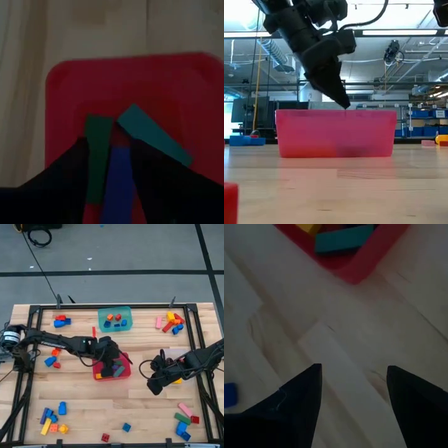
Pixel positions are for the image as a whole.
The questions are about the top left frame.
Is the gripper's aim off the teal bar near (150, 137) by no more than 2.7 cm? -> no
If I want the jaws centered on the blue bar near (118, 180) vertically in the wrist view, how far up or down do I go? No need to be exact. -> Move 6 cm down.
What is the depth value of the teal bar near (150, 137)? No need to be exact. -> Around 18 cm.
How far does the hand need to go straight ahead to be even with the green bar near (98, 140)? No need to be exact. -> About 6 cm, forward only.
